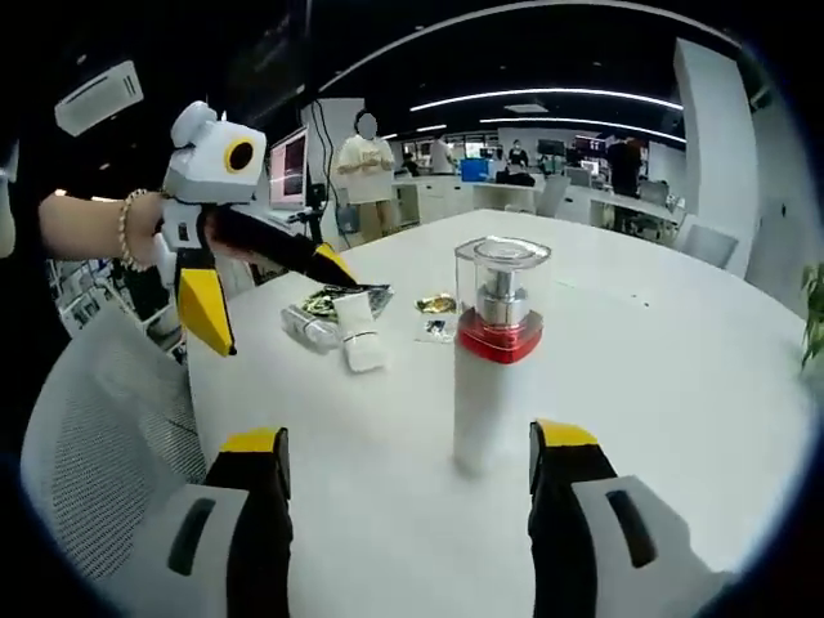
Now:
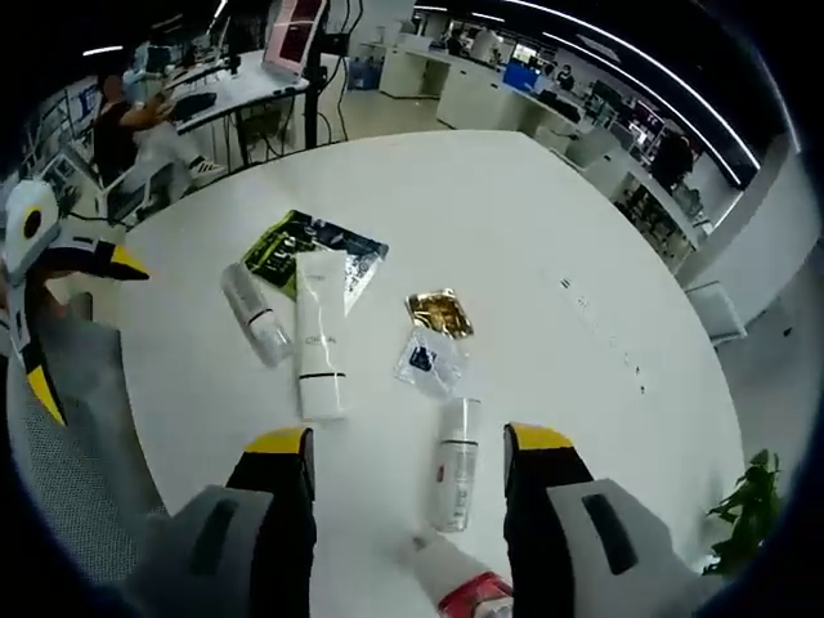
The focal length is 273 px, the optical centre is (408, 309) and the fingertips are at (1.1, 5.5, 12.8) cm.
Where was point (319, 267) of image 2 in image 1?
[350, 301]
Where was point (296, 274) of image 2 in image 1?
[335, 308]
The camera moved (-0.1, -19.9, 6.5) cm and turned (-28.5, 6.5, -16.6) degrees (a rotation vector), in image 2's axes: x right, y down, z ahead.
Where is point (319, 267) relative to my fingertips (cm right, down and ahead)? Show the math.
In image 1: (350, 301)
Lens distortion: small
Without the rotation = (350, 301) rotated by (28.5, -6.5, 16.6) degrees = (331, 122)
Shift in y = 122 - 267 = -145 px
Pixels from centre = 122 - 309 = -187 px
Depth = (focal length · move down - pixels from centre · move ahead) / shift = (273 · (-19.9) - (-187) · 6.5) / (-145) = (-5432.7 - (-1215.5)) / (-145) = -4217.2 / (-145) = 29.1 cm
Right of the camera ≈ -9.8 cm
Down from the camera ≈ -4.7 cm
Offset = (right, down, depth) - fingertips = (-9.8, -4.7, 29.1) - (1.1, 5.5, 12.8) = (-10.9, -10.2, 16.3) cm
Is that point where the fingertips would close? no
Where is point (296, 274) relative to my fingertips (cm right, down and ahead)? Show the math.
In image 1: (335, 308)
Lens distortion: small
Without the rotation = (335, 308) rotated by (28.5, -6.5, 16.6) degrees = (312, 126)
Shift in y = 126 - 274 = -148 px
Pixels from centre = 126 - 309 = -183 px
Depth = (focal length · move down - pixels from centre · move ahead) / shift = (273 · (-19.9) - (-183) · 6.5) / (-148) = (-5432.7 - (-1189.5)) / (-148) = -4243.2 / (-148) = 28.7 cm
Right of the camera ≈ -12.5 cm
Down from the camera ≈ -3.9 cm
Offset = (right, down, depth) - fingertips = (-12.5, -3.9, 28.7) - (1.1, 5.5, 12.8) = (-13.6, -9.4, 15.9) cm
Is that point where the fingertips would close? no
